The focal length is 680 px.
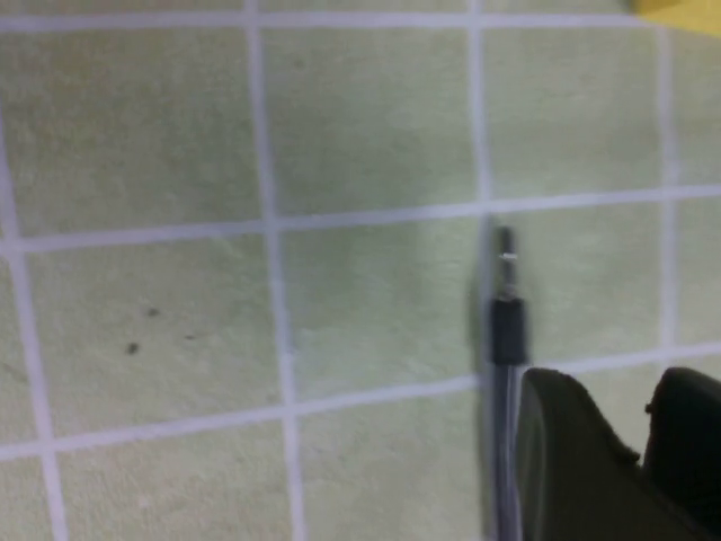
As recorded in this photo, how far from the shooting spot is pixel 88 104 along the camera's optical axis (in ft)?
0.439

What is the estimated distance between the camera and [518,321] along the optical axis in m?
0.153

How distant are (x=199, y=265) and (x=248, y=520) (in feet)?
0.184

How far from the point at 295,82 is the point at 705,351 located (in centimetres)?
11.9

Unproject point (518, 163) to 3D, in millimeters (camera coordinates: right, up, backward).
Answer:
(37, 27, -154)

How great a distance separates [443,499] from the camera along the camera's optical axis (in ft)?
0.517

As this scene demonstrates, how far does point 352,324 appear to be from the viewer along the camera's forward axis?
149mm

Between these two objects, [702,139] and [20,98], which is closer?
[20,98]

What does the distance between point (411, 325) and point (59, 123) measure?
8.3 centimetres

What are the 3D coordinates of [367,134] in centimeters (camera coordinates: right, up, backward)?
(0.2, 3.2, -14.6)

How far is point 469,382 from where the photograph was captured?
15.6 centimetres

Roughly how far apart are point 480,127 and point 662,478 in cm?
8.0

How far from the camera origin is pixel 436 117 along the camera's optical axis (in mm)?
149

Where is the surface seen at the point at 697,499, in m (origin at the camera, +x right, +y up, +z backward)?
(0.050, -0.032, -0.102)

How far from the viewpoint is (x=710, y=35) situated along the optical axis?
159 millimetres

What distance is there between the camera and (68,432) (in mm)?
138

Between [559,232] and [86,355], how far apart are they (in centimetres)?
10.6

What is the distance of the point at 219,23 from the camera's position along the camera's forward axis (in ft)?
0.451
